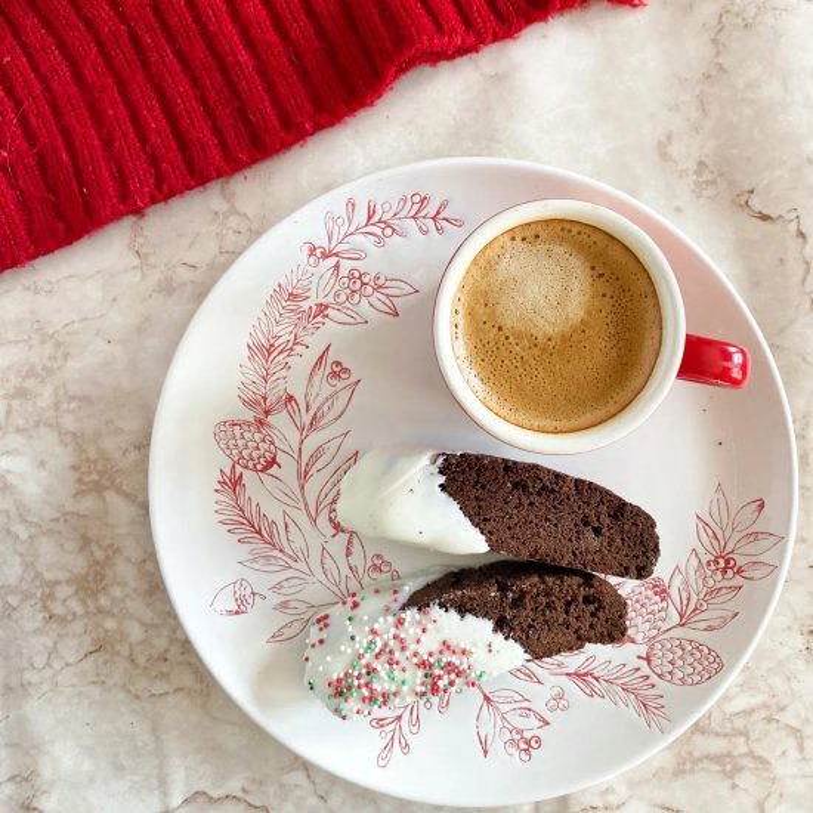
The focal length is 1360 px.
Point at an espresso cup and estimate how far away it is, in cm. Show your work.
Location: (664, 354)
Edge pixels: (436, 297), (747, 371)
Apparent size = sqrt((747 - 436)^2 + (371 - 297)^2) = 320 px
Real size ≈ 9.0 cm
Depth = focal length * real size / apparent size = 1360 * 9.0 / 320 = 38.2 cm
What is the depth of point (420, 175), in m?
0.404
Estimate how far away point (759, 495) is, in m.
0.412
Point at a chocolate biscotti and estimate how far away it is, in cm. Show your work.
Location: (497, 512)
Edge pixels: (343, 482), (657, 538)
Apparent size = sqrt((657 - 343)^2 + (538 - 482)^2) = 319 px
Real size ≈ 9.6 cm
Depth = focal length * real size / apparent size = 1360 * 9.6 / 319 = 40.9 cm
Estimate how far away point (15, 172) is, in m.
0.421
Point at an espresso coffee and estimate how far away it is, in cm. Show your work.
Location: (556, 325)
Edge pixels: (547, 220), (565, 430)
Apparent size = sqrt((565 - 547)^2 + (430 - 220)^2) = 211 px
Real size ≈ 6.1 cm
Depth = focal length * real size / apparent size = 1360 * 6.1 / 211 = 39.3 cm
